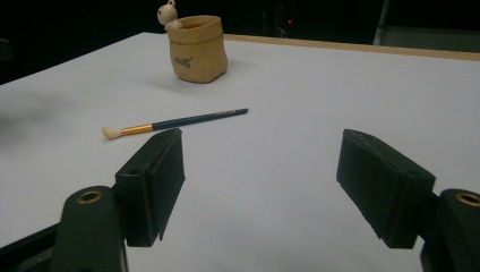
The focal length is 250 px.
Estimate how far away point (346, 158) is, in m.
0.092
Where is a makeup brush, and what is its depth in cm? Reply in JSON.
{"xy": [112, 133], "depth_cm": 26.7}
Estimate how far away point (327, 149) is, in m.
0.216
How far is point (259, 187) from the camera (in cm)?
19.2
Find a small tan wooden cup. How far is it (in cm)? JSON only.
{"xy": [197, 49], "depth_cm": 32.5}
